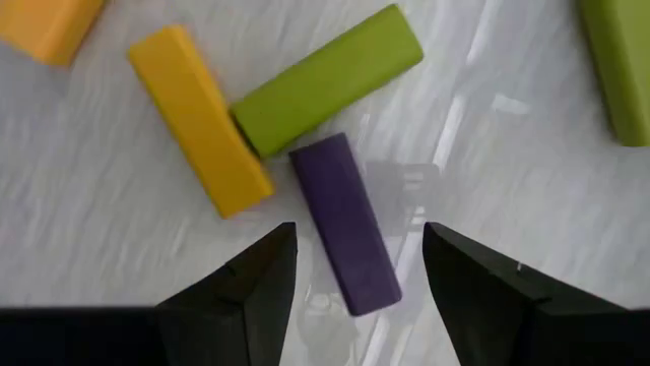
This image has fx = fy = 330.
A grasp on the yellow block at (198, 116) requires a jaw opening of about 0.023m.
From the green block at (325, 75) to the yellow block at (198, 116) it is 0.052m.
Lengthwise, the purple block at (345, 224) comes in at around 0.075m.
